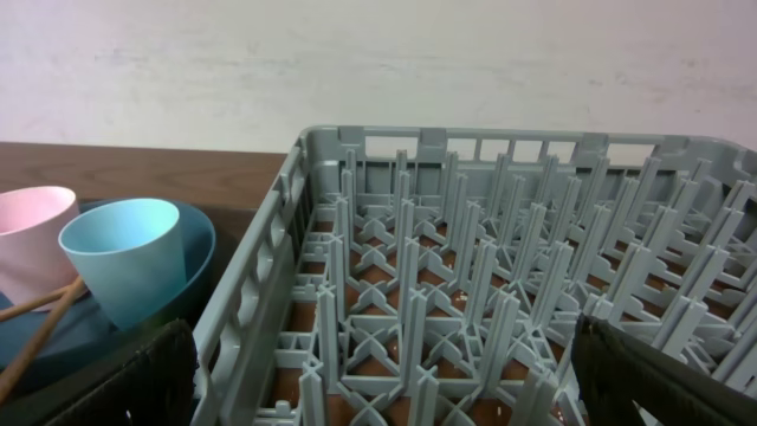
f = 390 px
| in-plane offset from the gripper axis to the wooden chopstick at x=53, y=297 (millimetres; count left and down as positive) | [+245, +108] |
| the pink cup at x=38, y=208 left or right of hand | left |
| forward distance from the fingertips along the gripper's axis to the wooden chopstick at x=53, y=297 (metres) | 0.162 |
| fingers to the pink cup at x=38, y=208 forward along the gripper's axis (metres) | 0.208 |
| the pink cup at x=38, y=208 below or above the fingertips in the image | above |
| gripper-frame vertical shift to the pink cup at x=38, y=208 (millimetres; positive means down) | +55 |
